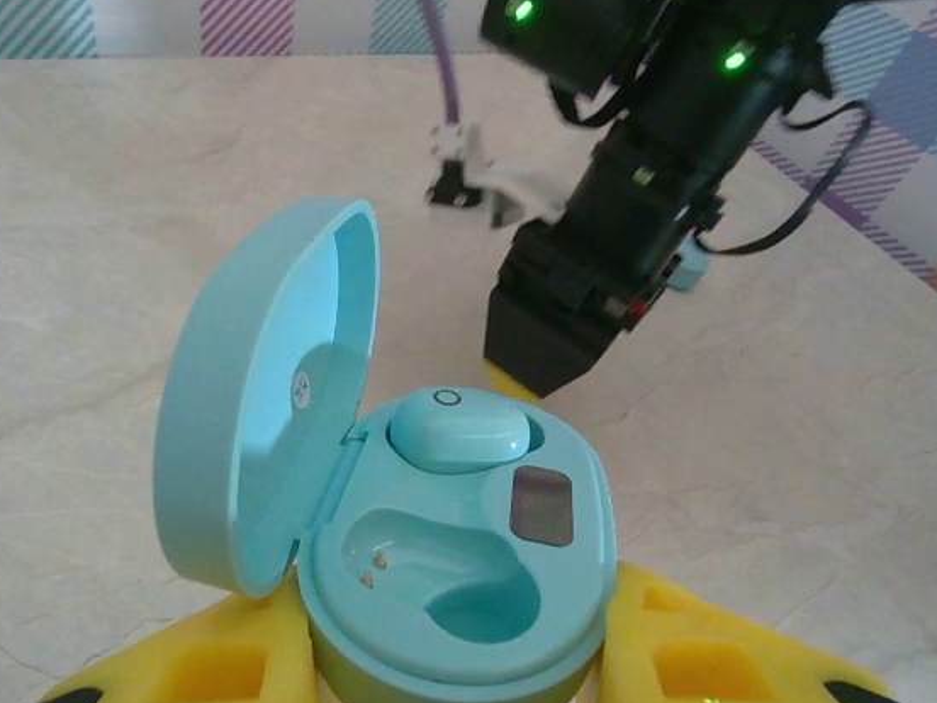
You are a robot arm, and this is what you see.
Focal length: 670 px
Give an estimate of the overall length of the earbud.
0.8 inches
Could you estimate how far the light-blue charging case is from the camera?
3.3 inches
What's the camera's distance to the earbud?
3.8 inches
